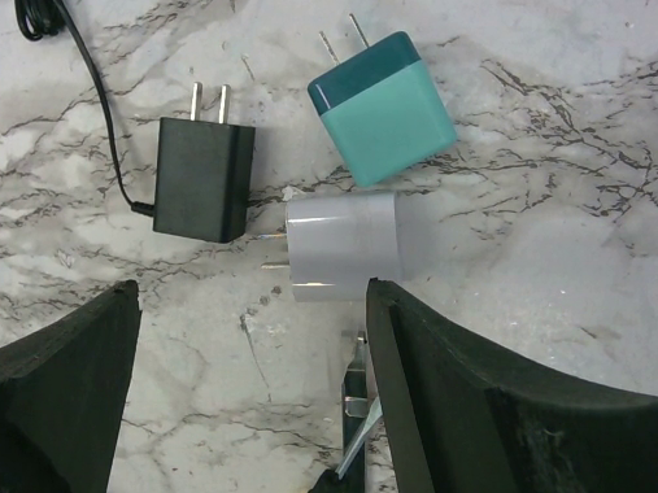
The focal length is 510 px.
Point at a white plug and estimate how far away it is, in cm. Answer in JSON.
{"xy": [341, 236], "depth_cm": 19.2}
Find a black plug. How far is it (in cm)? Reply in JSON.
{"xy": [203, 168], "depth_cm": 20.5}
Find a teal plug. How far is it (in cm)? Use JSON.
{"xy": [382, 112], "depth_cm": 18.1}
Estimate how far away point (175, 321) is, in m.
0.25
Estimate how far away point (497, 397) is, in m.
0.07
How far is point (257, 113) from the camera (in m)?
0.22
